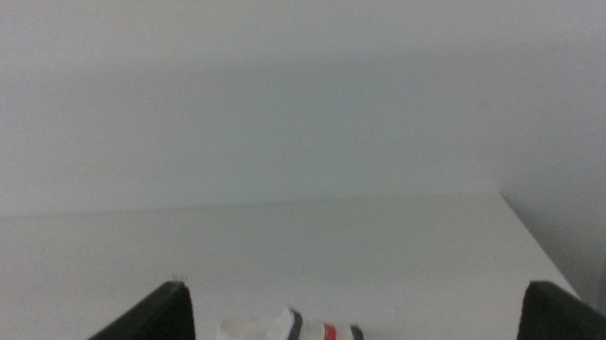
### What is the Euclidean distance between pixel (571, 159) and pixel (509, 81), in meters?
0.132

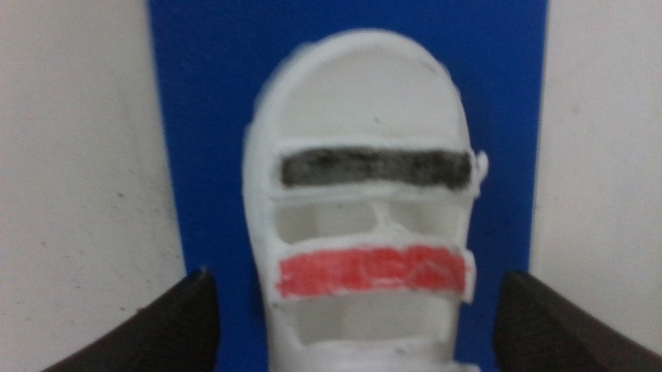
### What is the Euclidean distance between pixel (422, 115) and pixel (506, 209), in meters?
0.048

